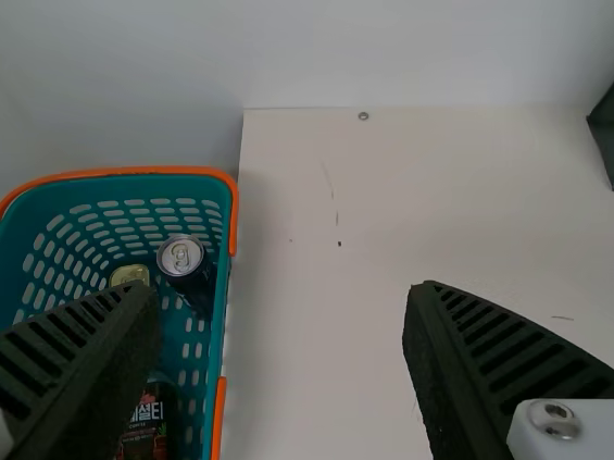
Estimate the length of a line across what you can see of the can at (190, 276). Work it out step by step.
Real size ≈ 5.2 cm
Opposite edges: (172, 288), (211, 264)
Size in pixels = √((211 - 172)² + (288 - 264)²) = 46 px
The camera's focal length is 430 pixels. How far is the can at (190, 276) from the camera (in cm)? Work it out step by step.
Depth = focal length · real size / size in pixels = 430 · 5.2 / 46 = 48.6 cm
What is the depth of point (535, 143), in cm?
57.4
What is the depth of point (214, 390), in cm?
36.6
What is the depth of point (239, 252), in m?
0.506
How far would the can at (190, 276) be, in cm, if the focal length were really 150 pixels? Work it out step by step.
Depth = focal length · real size / size in pixels = 150 · 5.2 / 46 = 17.0 cm
